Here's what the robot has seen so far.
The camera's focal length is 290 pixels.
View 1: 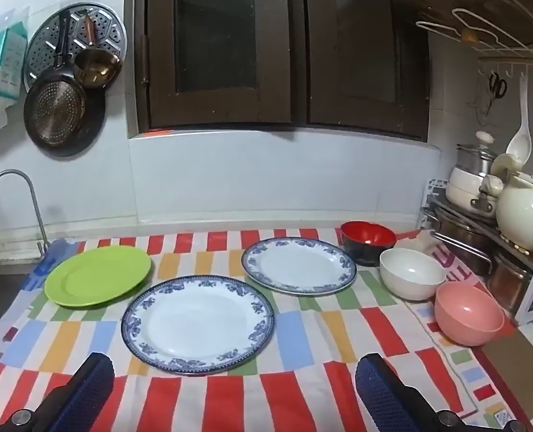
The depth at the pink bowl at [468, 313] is 15.4 inches.
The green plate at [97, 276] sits 19.3 inches from the camera.
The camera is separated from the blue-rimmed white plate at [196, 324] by 15.4 inches.
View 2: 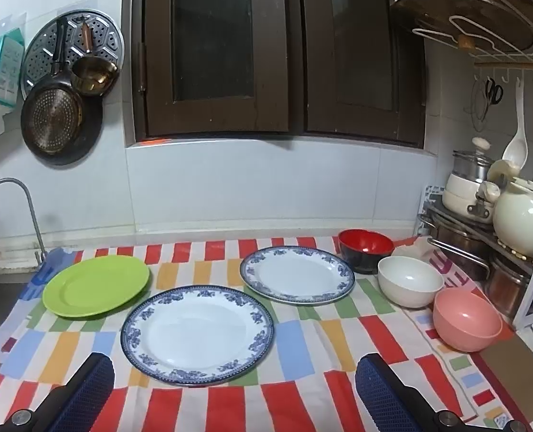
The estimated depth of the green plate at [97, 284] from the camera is 19.3 inches.
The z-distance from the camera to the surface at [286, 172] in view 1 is 26.3 inches.
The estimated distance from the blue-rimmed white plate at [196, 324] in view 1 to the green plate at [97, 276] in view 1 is 9.9 inches.
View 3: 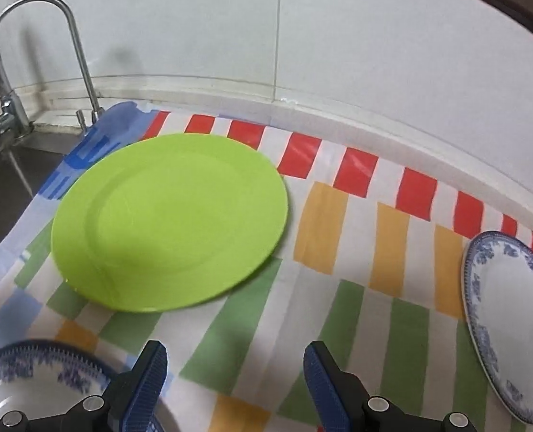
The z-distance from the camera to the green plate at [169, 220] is 10.0 inches.
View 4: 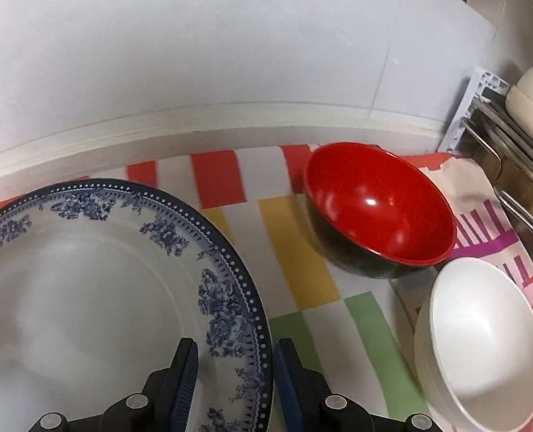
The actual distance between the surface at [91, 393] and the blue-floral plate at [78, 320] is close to 1.6 inches.
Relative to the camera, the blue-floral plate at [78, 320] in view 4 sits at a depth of 5.0 inches.
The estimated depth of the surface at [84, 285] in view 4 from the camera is 5.4 inches.
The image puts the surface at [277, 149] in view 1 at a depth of 25.4 inches.
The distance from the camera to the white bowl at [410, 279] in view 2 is 20.1 inches.
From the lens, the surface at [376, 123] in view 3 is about 12.8 inches away.
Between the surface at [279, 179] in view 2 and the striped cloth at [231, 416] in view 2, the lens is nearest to the striped cloth at [231, 416] in view 2.
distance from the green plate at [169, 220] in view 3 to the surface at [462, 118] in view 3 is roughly 13.3 inches
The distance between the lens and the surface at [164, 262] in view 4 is 5.7 inches.
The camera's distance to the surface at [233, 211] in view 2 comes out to 26.6 inches.
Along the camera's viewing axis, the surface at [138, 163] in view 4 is 9.7 inches out.
